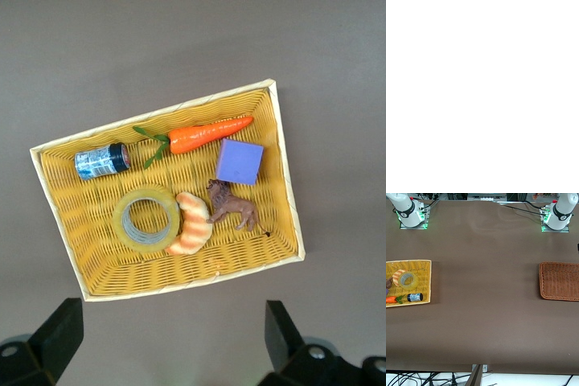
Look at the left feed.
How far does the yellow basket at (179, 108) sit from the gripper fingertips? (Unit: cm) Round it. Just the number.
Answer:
35
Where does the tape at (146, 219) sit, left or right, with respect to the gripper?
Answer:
left
